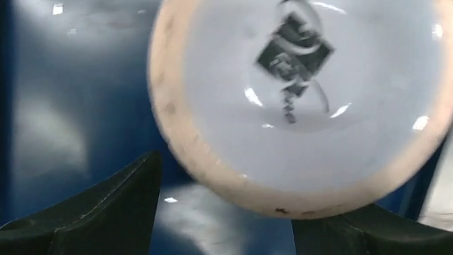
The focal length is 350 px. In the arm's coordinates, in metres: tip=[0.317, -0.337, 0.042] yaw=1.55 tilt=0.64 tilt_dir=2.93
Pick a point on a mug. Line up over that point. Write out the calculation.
Mug: at (305, 51)
Spot straight below the gripper: (217, 144)
Offset right in the image ≈ 0.013 m
Offset up in the image ≈ 0.050 m
Image right, in the arm's axes = (cos(yaw), sin(yaw)) = (cos(1.55), sin(1.55)) = (0.021, 1.000)
Image up, in the arm's axes = (-sin(yaw), cos(yaw)) = (-1.000, 0.021)
Move = offset right × image right + offset up × image up = 0.013 × (0.021, 1.000) + 0.050 × (-1.000, 0.021) = (-0.050, 0.014) m
New position = tip + move = (0.317, -0.337) + (-0.050, 0.014) = (0.267, -0.323) m
Length of the move = √((-0.050)² + 0.014²) = 0.052 m
Lined up before the move (within 0.02 m)? 0.052 ≥ 0.02, so no
